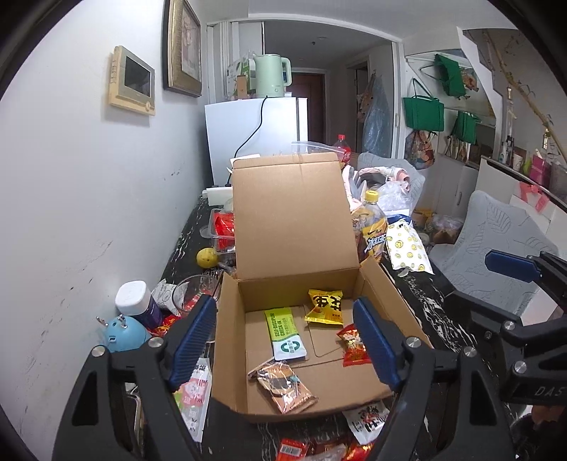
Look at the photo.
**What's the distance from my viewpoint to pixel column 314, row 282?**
~40.6 cm

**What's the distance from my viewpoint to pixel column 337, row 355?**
~33.0 cm

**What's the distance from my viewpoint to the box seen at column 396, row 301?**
~28.9 cm

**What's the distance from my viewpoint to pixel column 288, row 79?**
~93.5 cm

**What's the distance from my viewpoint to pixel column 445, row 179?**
~180.2 cm

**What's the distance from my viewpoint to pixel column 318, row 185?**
~42.8 cm

